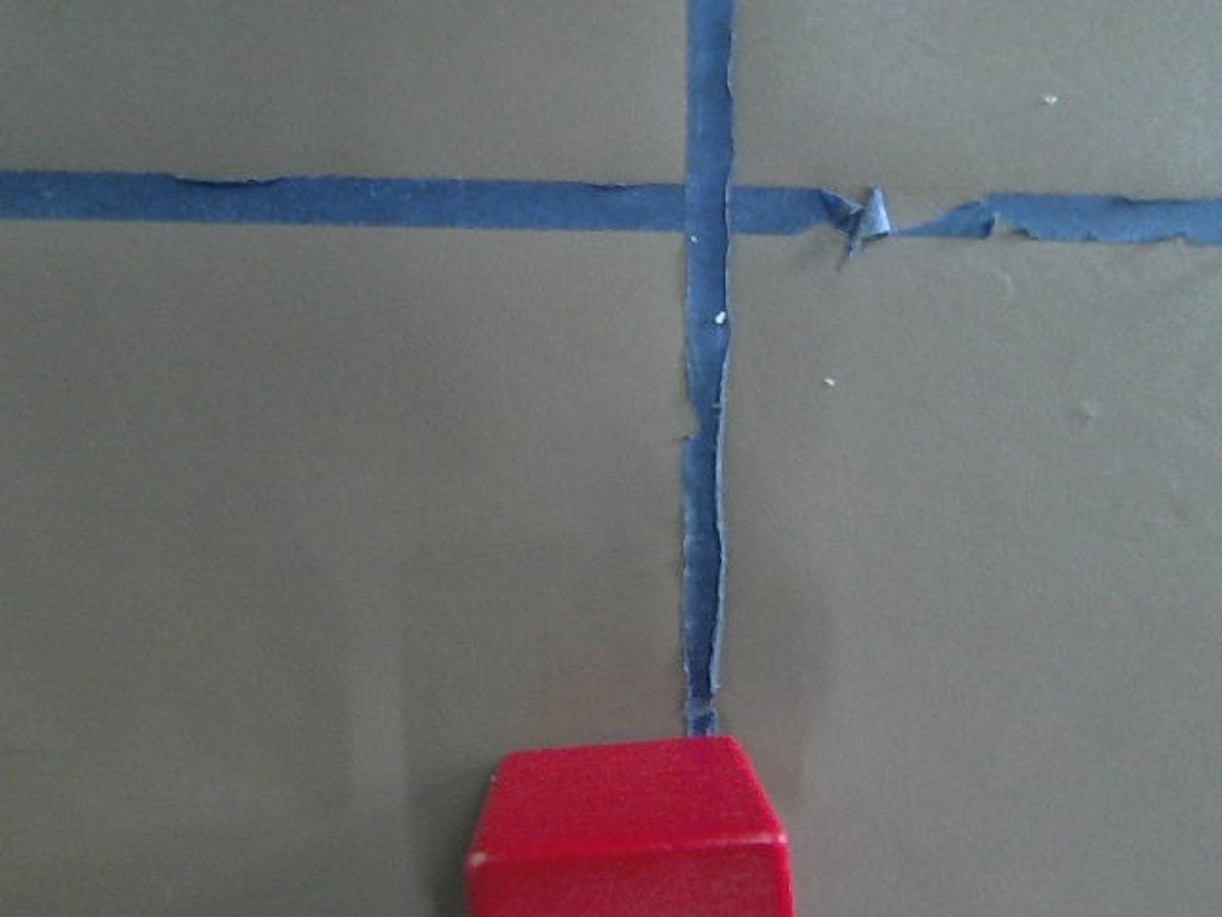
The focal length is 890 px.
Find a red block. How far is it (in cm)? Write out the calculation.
Position in the image: (642, 830)
Endpoints: (478, 827), (781, 827)
Size in pixels = 781 − 478 = 303 px
True size ≈ 5.0 cm
Distance from the camera = focal length × true size ÷ size in pixels = 890 × 5.0 ÷ 303 = 14.7 cm
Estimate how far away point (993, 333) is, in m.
0.188
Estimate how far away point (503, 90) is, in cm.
18.4
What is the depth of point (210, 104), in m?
0.183
